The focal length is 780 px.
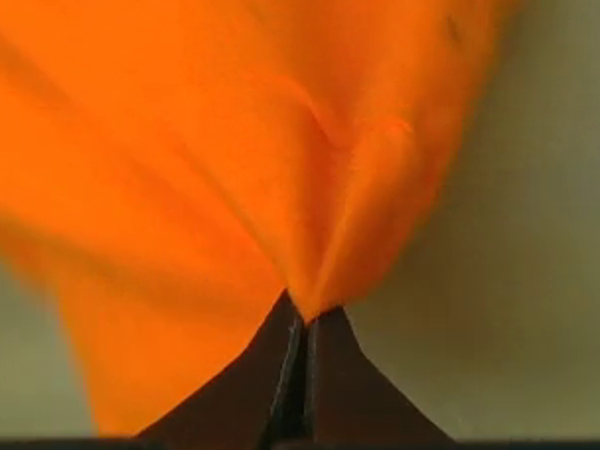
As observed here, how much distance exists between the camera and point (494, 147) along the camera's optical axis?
32.5 cm

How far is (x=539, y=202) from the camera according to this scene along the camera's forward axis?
1.034 ft

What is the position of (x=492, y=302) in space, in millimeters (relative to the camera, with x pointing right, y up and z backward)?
(80, -32, -321)

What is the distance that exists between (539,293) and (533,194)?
0.133 feet

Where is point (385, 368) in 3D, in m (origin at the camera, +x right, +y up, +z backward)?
(0.038, -0.062, -0.338)

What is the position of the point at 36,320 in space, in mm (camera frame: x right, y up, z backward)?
(-138, -50, -416)

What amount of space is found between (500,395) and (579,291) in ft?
0.176

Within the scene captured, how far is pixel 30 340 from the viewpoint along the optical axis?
41.8 cm

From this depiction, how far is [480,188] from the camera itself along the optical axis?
326 mm

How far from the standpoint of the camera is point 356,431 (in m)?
0.083

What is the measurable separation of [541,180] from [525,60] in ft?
0.170

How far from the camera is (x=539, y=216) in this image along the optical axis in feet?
1.033

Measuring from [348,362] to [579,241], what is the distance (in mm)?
226

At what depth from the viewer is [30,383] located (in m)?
0.416

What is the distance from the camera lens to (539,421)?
12.18 inches

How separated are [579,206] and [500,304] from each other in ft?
0.170

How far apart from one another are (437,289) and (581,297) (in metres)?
0.059

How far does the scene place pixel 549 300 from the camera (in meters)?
0.311
